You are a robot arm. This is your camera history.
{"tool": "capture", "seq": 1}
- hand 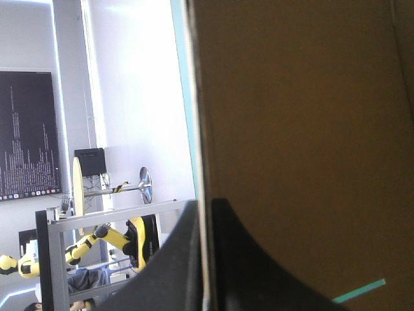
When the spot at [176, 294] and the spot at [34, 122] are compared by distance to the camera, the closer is the spot at [176, 294].
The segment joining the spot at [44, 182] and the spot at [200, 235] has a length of 3.59 m.
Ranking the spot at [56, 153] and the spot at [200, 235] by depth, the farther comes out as the spot at [56, 153].
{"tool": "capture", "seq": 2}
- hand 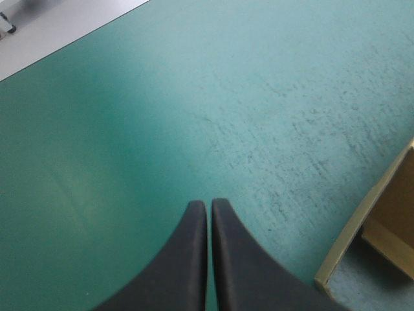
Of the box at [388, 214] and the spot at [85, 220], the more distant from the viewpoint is the spot at [85, 220].
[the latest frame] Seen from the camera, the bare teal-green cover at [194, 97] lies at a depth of 0.47 m.
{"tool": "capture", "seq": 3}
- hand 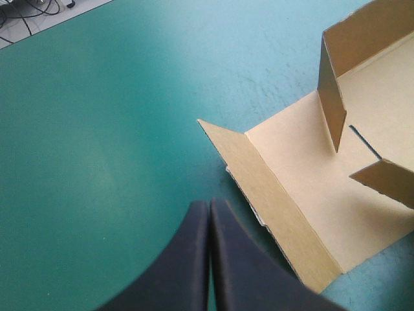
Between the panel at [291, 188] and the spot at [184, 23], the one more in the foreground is the panel at [291, 188].
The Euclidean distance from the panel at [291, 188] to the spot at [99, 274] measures 0.23 m.
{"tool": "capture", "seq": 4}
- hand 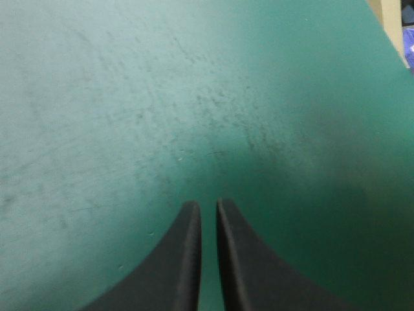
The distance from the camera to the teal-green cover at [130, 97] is 0.28 m.
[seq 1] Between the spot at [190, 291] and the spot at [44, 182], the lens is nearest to the spot at [190, 291].
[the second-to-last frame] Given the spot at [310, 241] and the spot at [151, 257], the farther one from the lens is the spot at [151, 257].
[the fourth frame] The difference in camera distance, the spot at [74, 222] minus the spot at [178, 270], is 0.14 m.
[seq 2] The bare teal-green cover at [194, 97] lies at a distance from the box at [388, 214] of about 0.28 m.
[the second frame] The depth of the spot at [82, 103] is 0.51 m.
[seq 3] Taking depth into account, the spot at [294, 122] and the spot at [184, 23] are 0.24 m apart.
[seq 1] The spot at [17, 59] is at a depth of 3.30 m.
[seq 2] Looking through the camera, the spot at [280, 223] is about 0.38 m away.
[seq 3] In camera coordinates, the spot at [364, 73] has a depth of 0.39 m.
